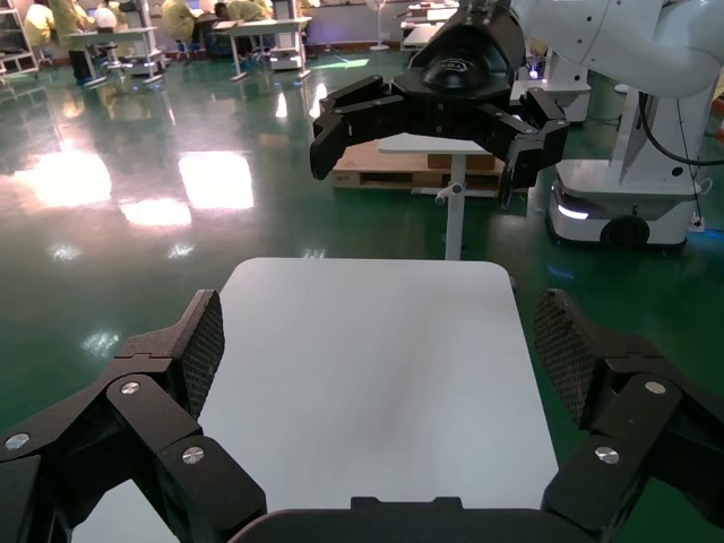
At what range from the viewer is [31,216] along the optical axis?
2214mm

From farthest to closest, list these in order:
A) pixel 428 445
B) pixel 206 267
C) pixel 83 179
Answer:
pixel 83 179, pixel 206 267, pixel 428 445

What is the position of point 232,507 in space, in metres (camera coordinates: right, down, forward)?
(-0.020, 0.037, 0.075)

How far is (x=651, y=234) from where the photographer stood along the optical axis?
168.0cm

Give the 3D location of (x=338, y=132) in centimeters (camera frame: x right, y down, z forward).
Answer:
(-1.5, -8.8, 31.5)

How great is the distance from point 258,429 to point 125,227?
1782 millimetres

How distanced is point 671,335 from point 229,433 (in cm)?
123.8

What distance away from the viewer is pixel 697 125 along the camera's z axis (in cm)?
145.9

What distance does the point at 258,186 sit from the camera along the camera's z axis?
2.505m

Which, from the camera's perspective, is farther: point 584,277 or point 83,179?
point 83,179

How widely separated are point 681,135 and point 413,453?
136.9cm

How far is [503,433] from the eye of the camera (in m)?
0.657

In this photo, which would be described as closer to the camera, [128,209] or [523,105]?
[523,105]

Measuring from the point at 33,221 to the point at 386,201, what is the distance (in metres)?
1.633

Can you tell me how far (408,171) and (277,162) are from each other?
34.03 inches

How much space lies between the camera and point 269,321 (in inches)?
32.43

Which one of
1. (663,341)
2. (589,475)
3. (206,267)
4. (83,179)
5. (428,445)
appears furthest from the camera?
(83,179)

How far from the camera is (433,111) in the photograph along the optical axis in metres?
0.333

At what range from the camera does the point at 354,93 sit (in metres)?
0.338

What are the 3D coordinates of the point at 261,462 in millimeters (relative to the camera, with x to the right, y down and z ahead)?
(-125, 237, 603)

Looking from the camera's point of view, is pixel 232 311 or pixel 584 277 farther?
pixel 584 277

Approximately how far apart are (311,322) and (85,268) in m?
1.428

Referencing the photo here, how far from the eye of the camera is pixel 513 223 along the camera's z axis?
1898 millimetres
